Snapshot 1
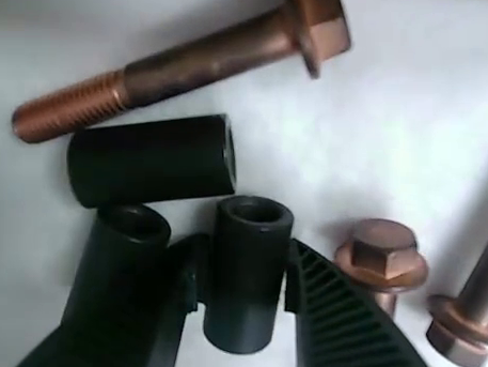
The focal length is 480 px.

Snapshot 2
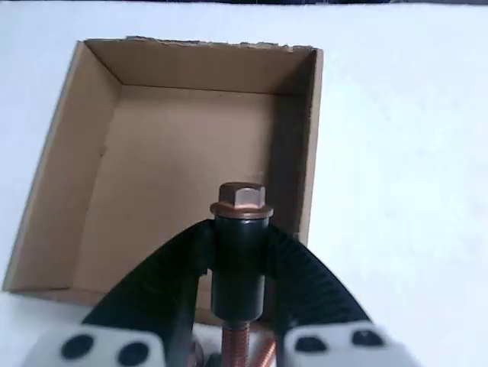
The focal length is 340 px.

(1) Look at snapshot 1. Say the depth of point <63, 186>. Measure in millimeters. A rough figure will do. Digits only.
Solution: 136
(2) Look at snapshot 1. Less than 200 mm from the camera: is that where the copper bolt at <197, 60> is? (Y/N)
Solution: Y
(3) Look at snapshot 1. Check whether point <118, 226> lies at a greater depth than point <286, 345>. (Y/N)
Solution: N
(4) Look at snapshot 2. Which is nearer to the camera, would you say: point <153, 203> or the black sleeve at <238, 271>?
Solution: black sleeve at <238, 271>
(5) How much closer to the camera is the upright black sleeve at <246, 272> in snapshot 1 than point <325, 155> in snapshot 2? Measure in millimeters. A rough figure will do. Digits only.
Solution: 111
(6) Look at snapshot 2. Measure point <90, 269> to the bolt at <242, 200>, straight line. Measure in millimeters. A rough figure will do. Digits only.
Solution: 155
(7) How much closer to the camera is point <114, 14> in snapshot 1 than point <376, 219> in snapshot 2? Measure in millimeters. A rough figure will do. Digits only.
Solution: 101
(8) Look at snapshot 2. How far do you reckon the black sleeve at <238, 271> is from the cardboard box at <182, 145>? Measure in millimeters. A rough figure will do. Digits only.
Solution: 144
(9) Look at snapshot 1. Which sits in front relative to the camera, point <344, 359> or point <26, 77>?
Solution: point <344, 359>
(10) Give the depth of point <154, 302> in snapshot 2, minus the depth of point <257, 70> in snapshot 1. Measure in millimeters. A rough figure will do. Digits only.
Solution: -31
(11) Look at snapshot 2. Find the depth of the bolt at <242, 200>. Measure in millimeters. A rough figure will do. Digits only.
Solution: 126
